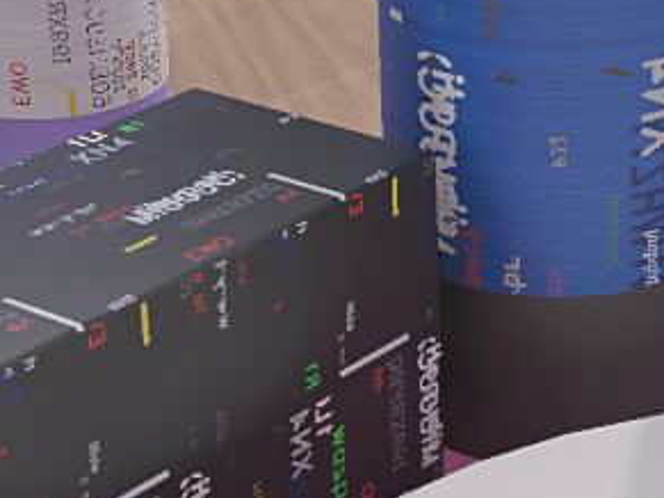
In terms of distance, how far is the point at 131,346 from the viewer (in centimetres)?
45.1

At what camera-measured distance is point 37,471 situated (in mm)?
440

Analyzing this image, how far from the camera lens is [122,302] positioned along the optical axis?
448mm

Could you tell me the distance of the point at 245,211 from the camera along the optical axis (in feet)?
1.583

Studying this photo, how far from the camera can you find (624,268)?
52.1 cm

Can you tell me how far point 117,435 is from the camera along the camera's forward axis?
0.454m
